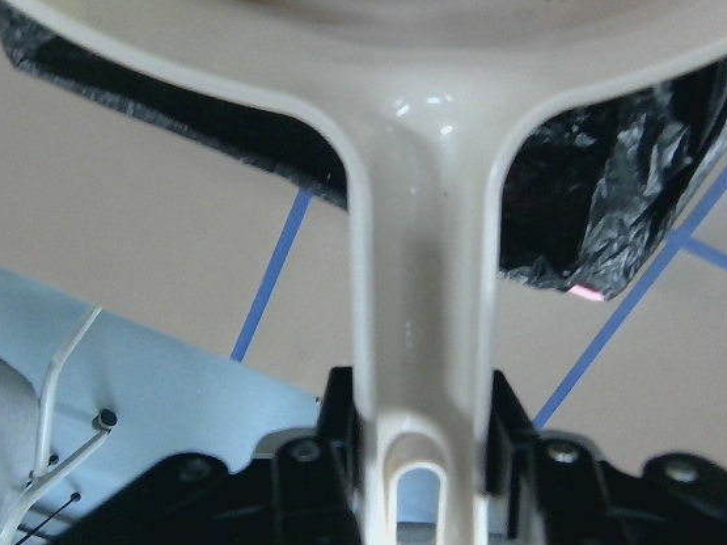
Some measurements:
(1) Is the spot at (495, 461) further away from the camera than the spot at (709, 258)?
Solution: No
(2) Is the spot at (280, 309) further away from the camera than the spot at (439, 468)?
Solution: Yes
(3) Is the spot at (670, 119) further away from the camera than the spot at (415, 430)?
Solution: Yes
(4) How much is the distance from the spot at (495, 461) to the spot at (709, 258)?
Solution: Roughly 344 mm.
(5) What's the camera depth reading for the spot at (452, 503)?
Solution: 131 mm.
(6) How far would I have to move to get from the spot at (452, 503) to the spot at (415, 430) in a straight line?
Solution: 17 mm or so.
